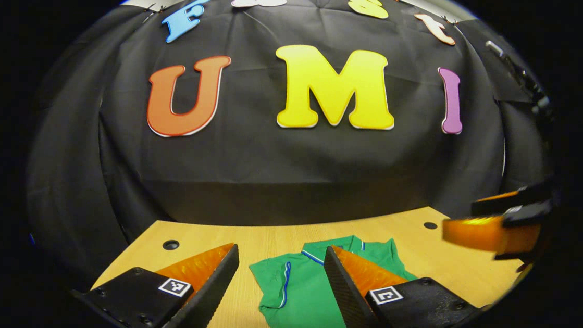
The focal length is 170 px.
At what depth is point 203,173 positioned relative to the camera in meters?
0.397

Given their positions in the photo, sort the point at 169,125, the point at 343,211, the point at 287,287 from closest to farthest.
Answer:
1. the point at 287,287
2. the point at 169,125
3. the point at 343,211

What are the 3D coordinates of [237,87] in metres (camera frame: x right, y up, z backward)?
(-0.128, 0.216, -0.356)

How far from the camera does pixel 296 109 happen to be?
0.393 meters

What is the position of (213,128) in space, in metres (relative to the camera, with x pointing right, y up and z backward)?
(-0.192, 0.101, -0.371)

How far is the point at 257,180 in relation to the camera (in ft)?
1.406

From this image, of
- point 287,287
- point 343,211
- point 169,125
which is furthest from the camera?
point 343,211

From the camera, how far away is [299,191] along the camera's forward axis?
1.507 ft

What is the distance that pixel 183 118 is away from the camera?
1.146 ft

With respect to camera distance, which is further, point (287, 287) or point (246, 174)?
point (246, 174)

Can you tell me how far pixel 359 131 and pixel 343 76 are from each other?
0.181 meters

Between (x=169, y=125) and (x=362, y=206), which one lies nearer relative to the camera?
(x=169, y=125)

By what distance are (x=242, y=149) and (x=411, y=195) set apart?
66.9 centimetres

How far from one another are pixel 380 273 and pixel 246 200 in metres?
0.415

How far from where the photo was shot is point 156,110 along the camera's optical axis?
12.73 inches

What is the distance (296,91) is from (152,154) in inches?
17.42

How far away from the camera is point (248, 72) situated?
1.146 feet

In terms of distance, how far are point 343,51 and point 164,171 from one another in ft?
2.148

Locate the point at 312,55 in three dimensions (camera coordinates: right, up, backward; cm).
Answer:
(6.4, 33.0, -35.8)

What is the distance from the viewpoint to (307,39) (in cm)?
34.5

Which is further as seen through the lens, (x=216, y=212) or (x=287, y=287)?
(x=216, y=212)

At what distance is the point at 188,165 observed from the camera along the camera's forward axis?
38.3cm

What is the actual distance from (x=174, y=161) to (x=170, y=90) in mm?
225
